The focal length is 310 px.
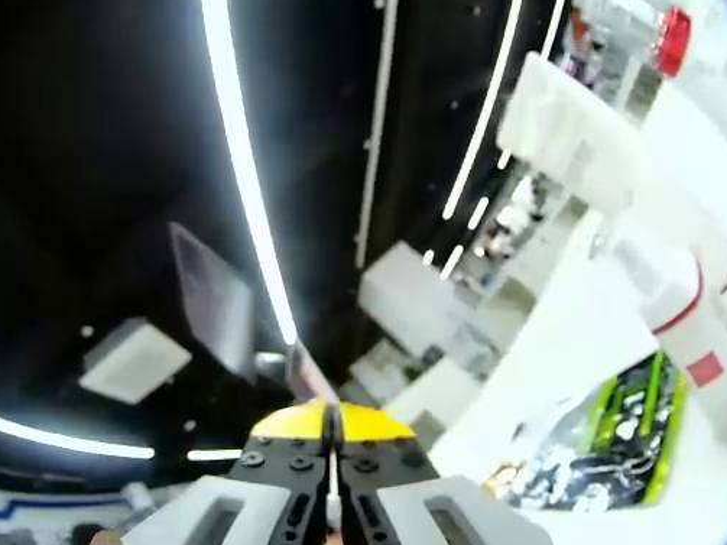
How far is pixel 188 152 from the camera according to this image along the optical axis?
179.0 cm

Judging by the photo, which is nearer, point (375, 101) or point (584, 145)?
point (584, 145)

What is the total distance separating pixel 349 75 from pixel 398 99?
2.498 ft

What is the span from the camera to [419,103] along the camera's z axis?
316.2 cm

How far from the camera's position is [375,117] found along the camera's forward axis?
283.5 cm

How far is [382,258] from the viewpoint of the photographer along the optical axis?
4959 millimetres

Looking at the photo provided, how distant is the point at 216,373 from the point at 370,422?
13.462 ft

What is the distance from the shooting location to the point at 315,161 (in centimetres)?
279.1

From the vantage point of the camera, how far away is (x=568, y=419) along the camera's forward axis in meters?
0.20

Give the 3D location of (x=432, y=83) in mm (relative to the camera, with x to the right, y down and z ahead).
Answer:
(860, -2207, 3048)

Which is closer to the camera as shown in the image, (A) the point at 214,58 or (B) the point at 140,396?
(A) the point at 214,58

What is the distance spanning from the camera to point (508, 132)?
14.2cm

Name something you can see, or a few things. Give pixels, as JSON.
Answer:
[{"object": "bottles", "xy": [687, 315]}]

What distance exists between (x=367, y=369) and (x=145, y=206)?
14.742 feet

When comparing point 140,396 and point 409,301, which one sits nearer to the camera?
point 140,396

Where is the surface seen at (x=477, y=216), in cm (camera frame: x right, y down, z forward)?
(235.3, -114.3, 592.6)

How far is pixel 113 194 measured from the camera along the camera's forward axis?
4.934 ft

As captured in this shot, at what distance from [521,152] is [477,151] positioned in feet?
17.76
